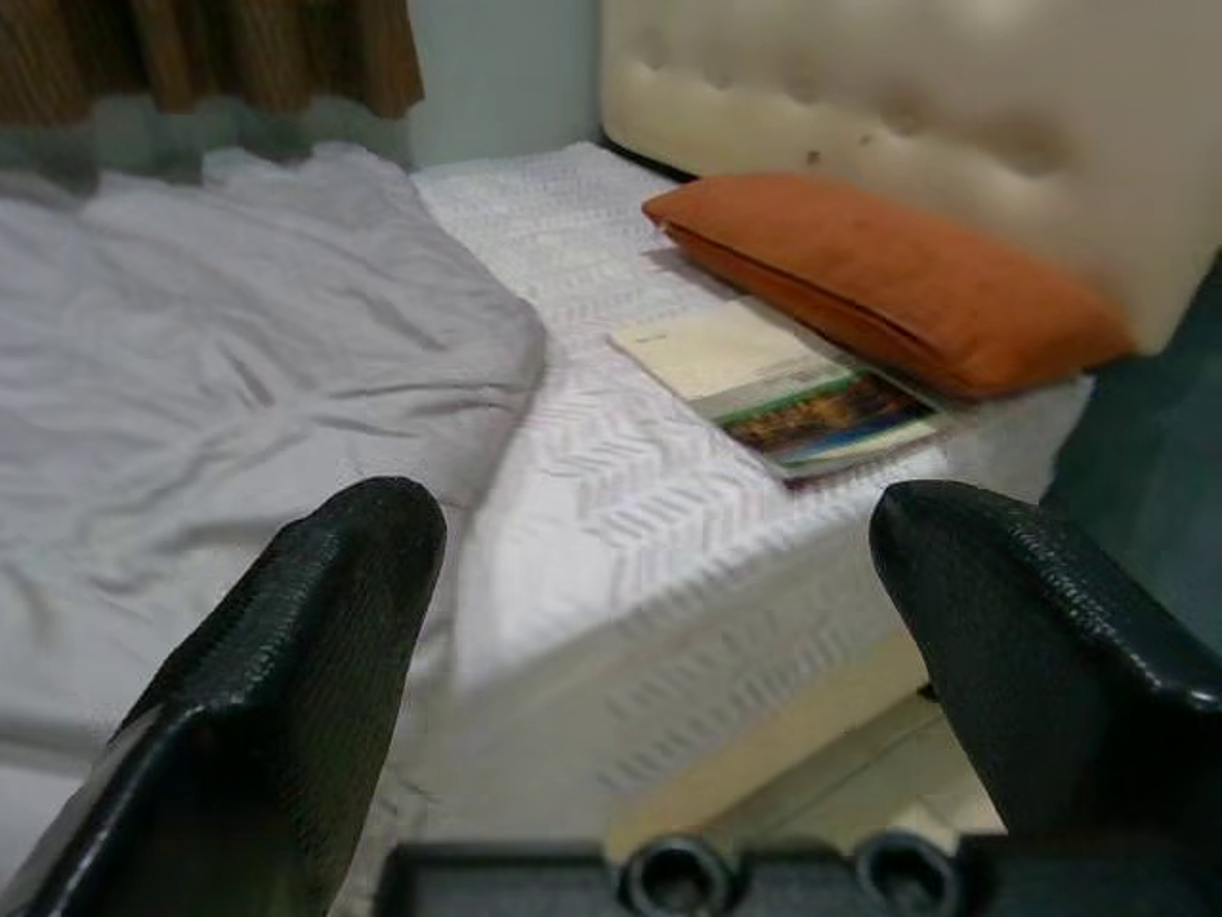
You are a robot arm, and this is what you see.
<question>Which is the more faraway one, the book or the chevron-patterned sheet?</question>
<answer>It's the book.</answer>
<question>Could you tell me how long the pillow is in the real world?</question>
<answer>I'd guess 0.459 meters.</answer>
<question>Distance of the pillow from the lens?</question>
<answer>Depth: 0.653 meters.</answer>
